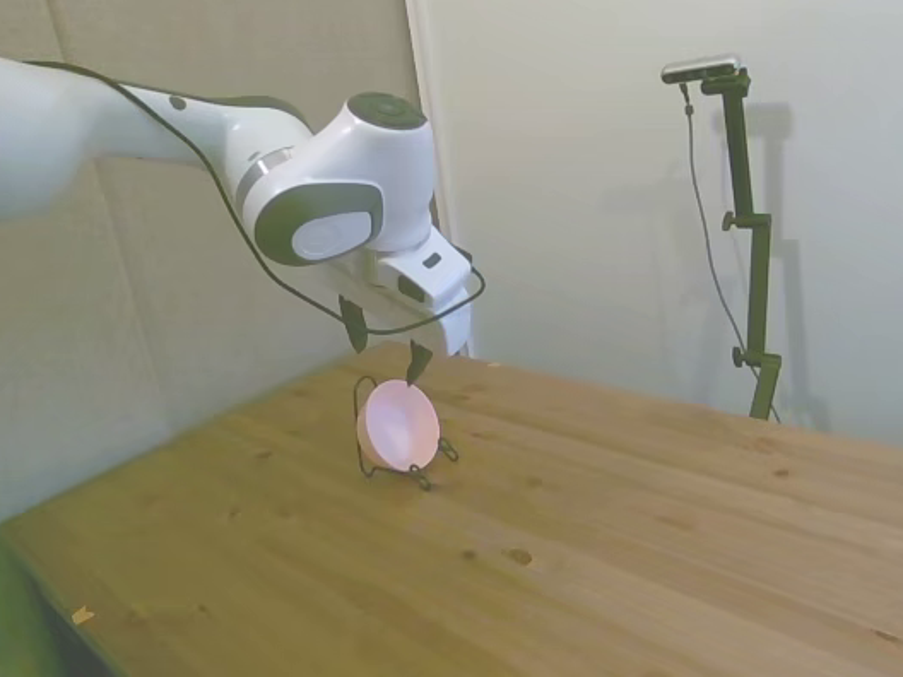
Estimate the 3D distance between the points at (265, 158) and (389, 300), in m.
0.209
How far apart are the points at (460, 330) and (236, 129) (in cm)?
28.6
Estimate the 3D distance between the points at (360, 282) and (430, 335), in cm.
9.8
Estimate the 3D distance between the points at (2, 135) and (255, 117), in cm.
23.0
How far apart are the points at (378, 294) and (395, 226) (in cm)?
11.9
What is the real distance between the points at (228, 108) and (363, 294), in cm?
23.7
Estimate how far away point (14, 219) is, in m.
0.429
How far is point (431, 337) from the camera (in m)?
0.700
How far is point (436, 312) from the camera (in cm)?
65.9
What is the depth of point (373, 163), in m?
0.567
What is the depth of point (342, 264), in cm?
72.9
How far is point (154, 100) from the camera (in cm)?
54.7
